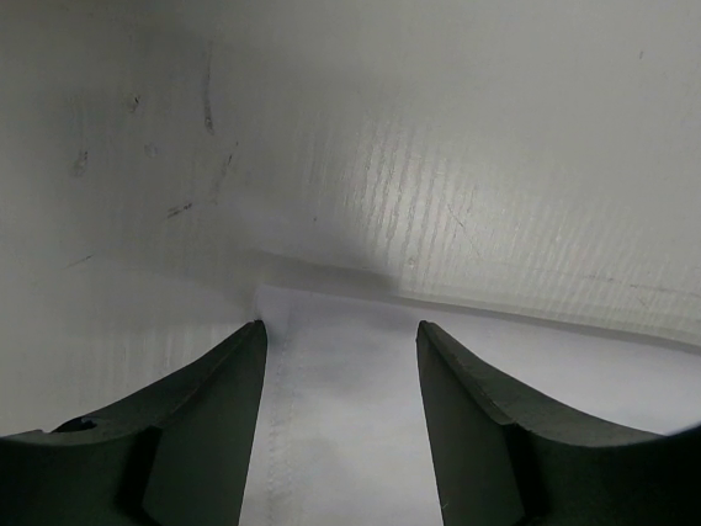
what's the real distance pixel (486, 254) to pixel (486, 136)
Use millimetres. 39
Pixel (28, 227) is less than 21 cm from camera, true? yep
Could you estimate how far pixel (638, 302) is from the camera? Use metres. 0.186
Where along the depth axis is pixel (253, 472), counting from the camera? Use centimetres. 17.9
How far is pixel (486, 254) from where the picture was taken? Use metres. 0.166
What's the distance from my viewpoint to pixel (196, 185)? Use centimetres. 14.0
